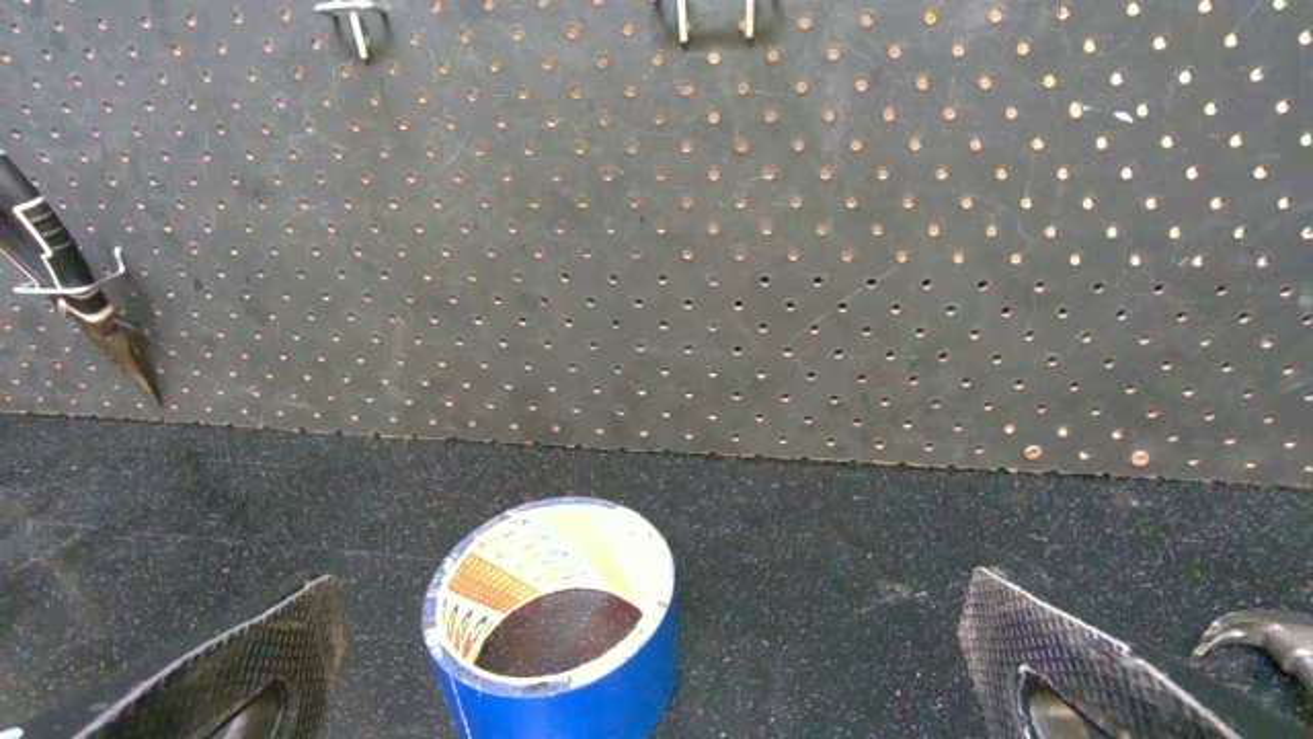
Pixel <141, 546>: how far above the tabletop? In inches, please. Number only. 0.0
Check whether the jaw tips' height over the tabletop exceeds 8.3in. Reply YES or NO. NO
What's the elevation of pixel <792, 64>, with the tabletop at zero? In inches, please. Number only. 7.9
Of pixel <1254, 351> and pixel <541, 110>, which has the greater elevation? pixel <541, 110>
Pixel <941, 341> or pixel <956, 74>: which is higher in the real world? pixel <956, 74>
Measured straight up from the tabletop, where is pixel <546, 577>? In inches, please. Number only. 0.7
